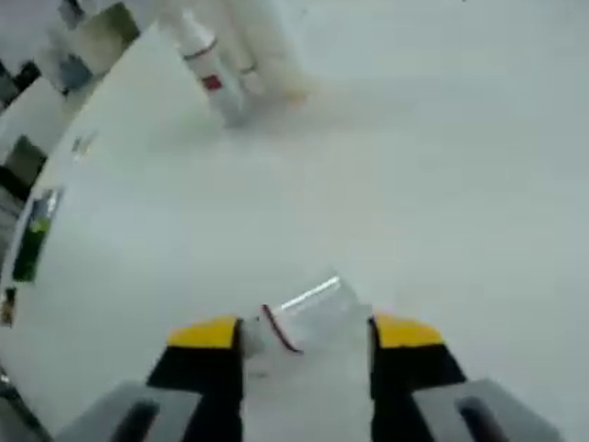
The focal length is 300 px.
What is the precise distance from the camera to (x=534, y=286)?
0.12m

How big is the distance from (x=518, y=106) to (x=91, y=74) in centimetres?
422.6

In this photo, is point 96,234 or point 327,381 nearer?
point 327,381

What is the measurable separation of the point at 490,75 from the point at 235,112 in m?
0.23

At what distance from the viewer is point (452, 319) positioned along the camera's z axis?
0.441ft

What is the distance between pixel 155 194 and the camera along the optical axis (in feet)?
0.82

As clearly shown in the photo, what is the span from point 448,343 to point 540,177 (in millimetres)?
124

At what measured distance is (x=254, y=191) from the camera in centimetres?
21.4

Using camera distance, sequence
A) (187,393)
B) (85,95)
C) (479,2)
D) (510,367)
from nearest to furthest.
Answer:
(187,393), (510,367), (479,2), (85,95)

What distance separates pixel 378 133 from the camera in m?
0.20

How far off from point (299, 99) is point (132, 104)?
278 mm

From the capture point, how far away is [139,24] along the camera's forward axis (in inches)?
83.58

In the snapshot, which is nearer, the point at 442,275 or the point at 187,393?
the point at 187,393

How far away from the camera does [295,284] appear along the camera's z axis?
0.17m

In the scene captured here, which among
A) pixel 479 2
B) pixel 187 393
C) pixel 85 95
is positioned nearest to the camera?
pixel 187 393

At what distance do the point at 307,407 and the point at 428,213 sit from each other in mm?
131

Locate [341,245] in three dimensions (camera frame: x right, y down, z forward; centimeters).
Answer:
(2.8, 1.5, 17.4)

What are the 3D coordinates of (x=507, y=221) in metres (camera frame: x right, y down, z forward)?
(0.127, 0.004, 0.144)

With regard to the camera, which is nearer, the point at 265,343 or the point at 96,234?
the point at 265,343

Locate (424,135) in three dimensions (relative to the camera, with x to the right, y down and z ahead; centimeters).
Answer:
(9.2, -6.0, 19.0)

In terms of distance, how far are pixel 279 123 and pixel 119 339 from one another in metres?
0.22

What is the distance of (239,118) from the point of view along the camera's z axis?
0.25 meters

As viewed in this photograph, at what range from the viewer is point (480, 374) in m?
0.12
